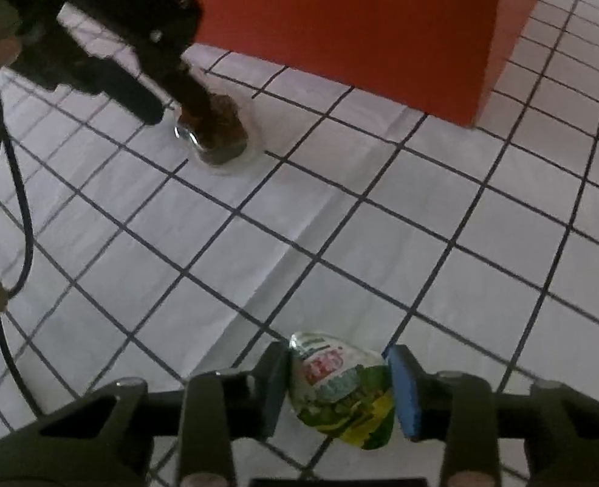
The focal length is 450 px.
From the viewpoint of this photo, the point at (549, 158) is 21 cm away.
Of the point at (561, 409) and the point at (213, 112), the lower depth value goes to the point at (561, 409).
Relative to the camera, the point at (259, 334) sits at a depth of 18 cm.
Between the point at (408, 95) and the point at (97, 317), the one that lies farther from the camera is the point at (408, 95).
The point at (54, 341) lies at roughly 19 cm from the camera.
